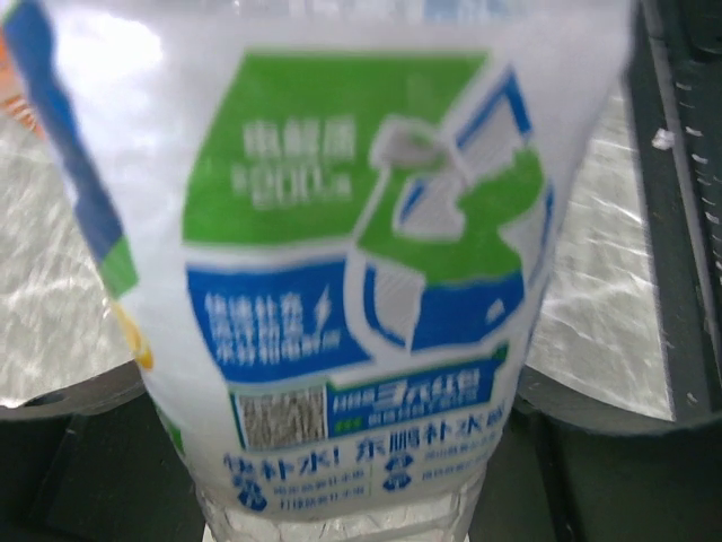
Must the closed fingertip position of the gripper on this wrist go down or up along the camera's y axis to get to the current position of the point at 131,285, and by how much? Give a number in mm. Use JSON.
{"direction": "up", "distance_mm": 16}

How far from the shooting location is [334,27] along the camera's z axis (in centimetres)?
4.3

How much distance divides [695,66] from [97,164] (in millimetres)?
378

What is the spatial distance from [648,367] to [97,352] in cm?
34.9

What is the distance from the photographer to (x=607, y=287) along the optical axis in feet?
0.832

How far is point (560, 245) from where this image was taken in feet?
0.879

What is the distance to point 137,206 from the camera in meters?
0.048

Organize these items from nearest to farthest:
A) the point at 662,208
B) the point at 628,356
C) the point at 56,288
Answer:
the point at 628,356 < the point at 662,208 < the point at 56,288

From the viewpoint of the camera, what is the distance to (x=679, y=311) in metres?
0.243

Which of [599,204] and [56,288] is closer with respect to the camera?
[599,204]

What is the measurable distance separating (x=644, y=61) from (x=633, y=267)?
164 millimetres

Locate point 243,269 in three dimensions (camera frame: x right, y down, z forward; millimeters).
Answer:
(-13, -1, 50)

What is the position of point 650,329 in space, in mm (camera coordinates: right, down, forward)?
(160, 30, 240)

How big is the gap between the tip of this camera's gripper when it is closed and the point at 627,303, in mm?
186

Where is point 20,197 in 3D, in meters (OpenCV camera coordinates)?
(-0.304, -0.069, 0.392)

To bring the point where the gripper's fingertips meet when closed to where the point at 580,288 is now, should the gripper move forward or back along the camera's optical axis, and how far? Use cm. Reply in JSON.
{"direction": "forward", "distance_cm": 10.7}

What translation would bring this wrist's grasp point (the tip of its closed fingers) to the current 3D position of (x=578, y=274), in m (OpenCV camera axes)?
(0.135, -0.017, 0.111)

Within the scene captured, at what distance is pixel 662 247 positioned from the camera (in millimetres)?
257

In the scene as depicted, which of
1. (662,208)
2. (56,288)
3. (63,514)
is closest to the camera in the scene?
(63,514)

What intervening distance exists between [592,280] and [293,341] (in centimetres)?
25.0

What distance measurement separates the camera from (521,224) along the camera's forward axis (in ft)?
0.183

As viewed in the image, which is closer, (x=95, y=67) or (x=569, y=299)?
(x=95, y=67)

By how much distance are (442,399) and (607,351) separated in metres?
0.223

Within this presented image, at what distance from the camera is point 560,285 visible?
0.260m

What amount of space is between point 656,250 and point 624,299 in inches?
1.52

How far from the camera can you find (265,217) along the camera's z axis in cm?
4.9
